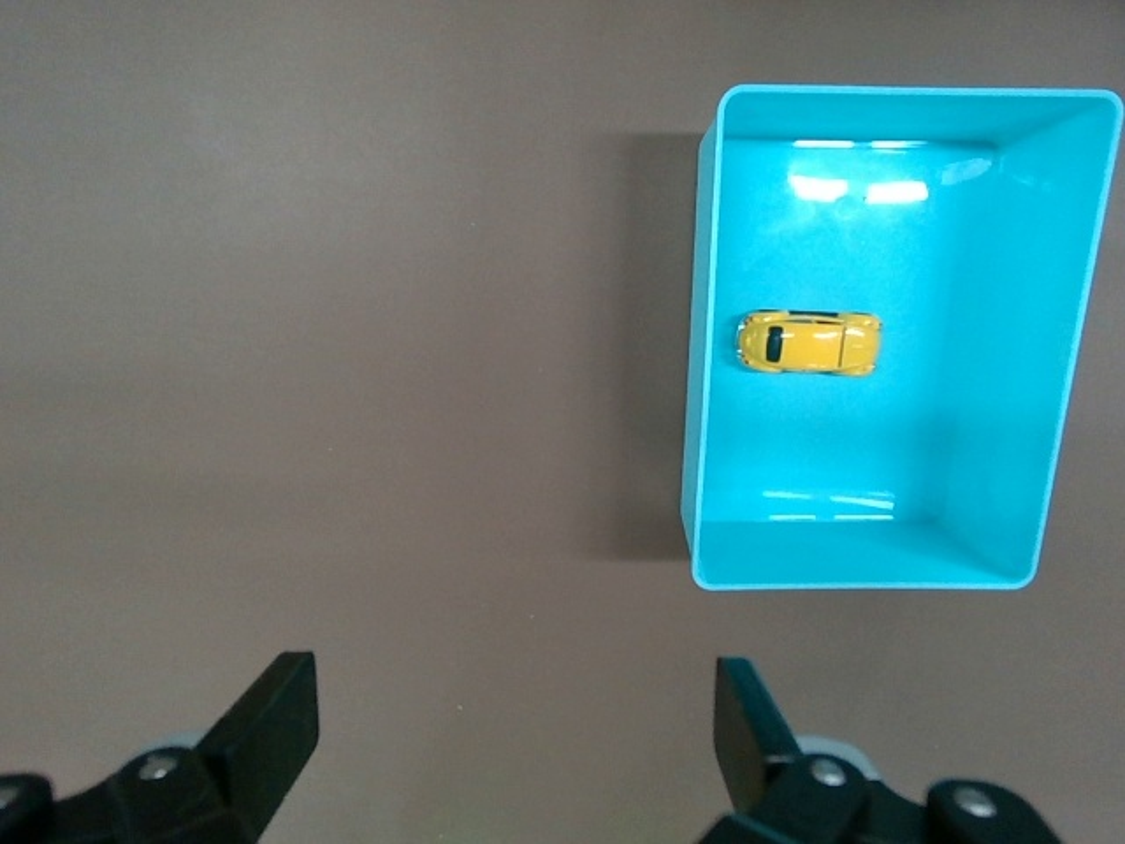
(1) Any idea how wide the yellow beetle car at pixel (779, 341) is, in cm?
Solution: 4.4cm
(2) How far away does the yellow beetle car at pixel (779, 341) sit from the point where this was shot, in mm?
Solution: 498mm
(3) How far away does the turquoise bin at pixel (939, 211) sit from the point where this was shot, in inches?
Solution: 19.9in
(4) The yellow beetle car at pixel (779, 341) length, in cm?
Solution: 10.4cm
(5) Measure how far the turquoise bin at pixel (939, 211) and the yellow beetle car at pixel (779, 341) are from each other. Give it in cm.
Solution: 15.8cm
